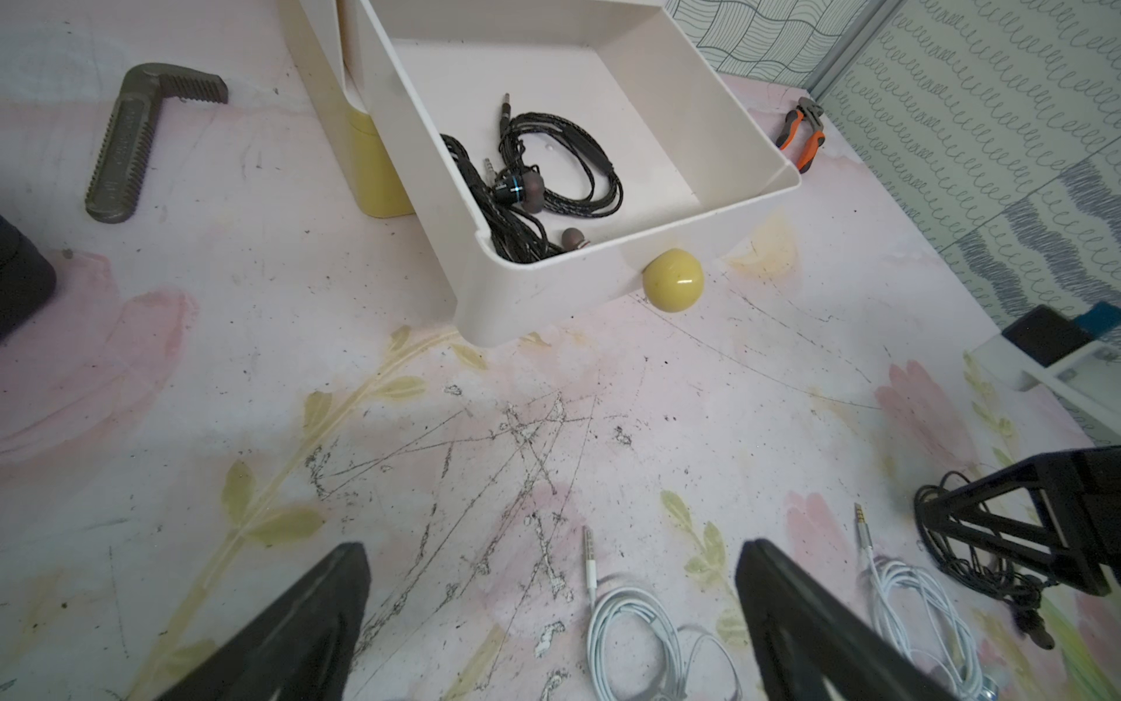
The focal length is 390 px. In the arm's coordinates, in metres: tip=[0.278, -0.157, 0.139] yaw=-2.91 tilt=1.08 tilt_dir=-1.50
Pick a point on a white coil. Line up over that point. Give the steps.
White coil: at (632, 638)
Going straight down, the gripper lands at: (482, 591)
Error right in the picture ≈ 0.080 m
Error up in the picture ≈ -0.018 m
Picture right, in the arm's axes = (cos(yaw), sin(yaw)) = (cos(-2.91), sin(-2.91)) = (-0.973, -0.230)
Picture up, in the arm's axes = (-sin(yaw), cos(yaw)) = (0.230, -0.973)
Move = error right × picture right + error up × picture up = 0.080 × (-0.973, -0.230) + (-0.018) × (0.230, -0.973) = (-0.082, -0.001) m
Target = tip + move = (0.278, -0.157) + (-0.082, -0.001) = (0.196, -0.158) m
Length of the move = √((-0.082)² + (-0.001)²) = 0.082 m
Lined up before moving (within 0.02 m)? 0.082 ≥ 0.02, so no
